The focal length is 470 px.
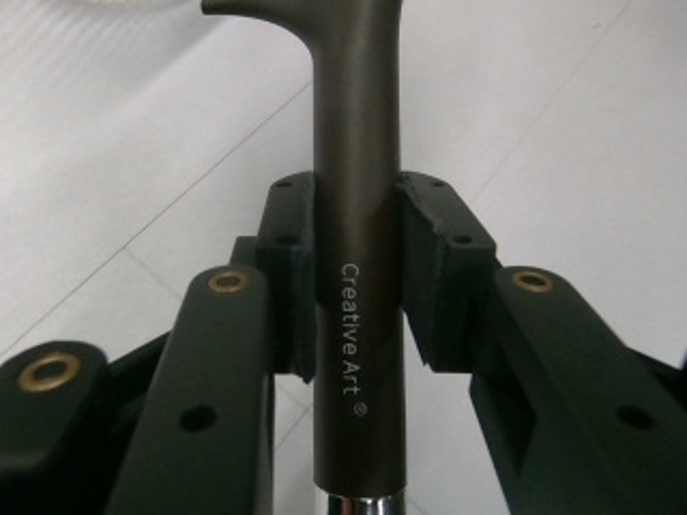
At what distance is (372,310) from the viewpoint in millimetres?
103

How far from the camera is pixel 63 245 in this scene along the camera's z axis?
172 mm

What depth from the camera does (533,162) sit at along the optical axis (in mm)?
213

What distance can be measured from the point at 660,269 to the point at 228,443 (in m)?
0.21

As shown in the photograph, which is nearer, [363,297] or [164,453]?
[164,453]

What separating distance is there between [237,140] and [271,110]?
0.072 feet

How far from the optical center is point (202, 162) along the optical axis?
0.631 ft

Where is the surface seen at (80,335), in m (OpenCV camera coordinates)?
(-0.094, 0.028, 0.161)

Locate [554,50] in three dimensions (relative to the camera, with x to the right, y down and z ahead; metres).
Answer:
(0.107, -0.106, 0.240)

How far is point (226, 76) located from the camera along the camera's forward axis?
0.689 ft

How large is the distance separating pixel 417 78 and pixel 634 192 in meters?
0.11

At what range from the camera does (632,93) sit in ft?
0.77

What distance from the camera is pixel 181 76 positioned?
20.7 cm

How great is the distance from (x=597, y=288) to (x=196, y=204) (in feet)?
0.55

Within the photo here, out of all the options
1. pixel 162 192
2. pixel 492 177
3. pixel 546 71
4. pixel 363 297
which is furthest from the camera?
pixel 546 71

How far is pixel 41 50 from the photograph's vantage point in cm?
20.3

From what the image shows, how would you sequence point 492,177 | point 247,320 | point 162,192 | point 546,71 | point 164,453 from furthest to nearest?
point 546,71
point 492,177
point 162,192
point 247,320
point 164,453

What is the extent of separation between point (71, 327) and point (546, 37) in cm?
25.8

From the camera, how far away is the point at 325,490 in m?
0.10

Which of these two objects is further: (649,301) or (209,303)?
(649,301)

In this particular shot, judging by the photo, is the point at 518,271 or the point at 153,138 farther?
the point at 153,138

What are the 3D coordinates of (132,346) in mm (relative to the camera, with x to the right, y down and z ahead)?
(-75, 32, 162)

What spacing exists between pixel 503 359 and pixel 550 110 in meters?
0.19
